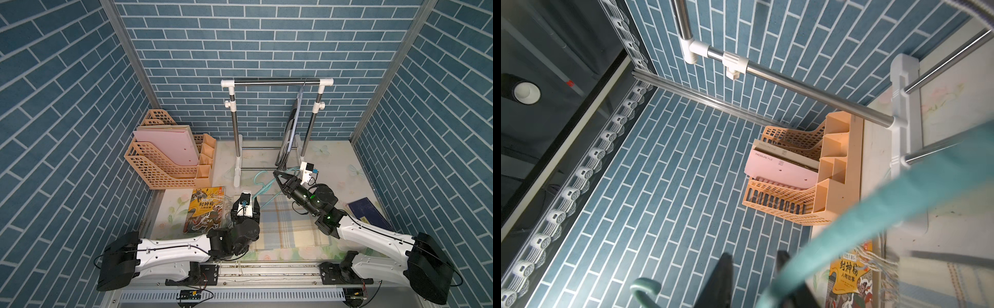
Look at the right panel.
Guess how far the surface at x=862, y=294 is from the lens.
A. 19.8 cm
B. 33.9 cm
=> B
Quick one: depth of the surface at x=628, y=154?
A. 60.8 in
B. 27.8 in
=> B
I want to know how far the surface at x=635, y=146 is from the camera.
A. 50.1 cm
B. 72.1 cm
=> B
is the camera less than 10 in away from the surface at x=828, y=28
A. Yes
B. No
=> B
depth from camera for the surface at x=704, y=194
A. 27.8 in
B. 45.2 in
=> A
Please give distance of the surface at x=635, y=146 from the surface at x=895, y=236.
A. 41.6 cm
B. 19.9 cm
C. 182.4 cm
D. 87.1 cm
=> D
